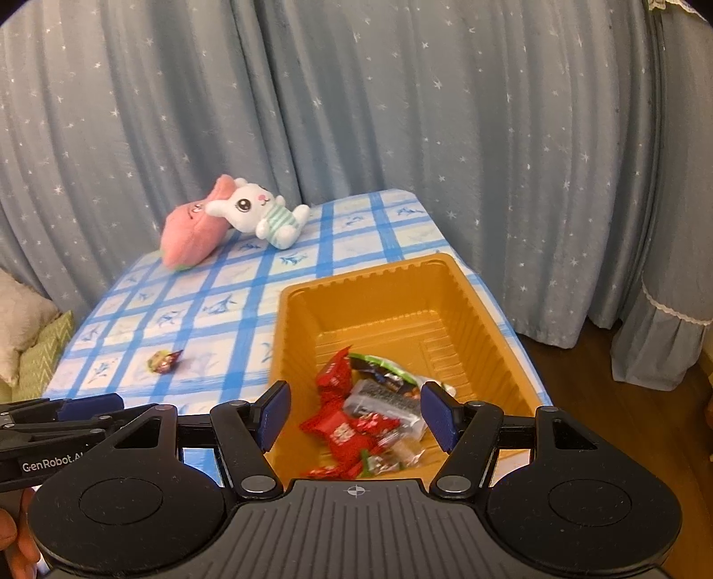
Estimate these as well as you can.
Of the pink plush near (191, 235) and the gold plastic tray near (400, 285), nearest the camera position is the gold plastic tray.
Of the two, the point at (292, 343) and the white rabbit plush near (263, 214), the one nearest the camera is the point at (292, 343).
The point at (596, 322) sits 1.152 metres from the camera.
The vector from the point at (413, 233) to the white rabbit plush near (263, 214) has a length of 0.275 metres.
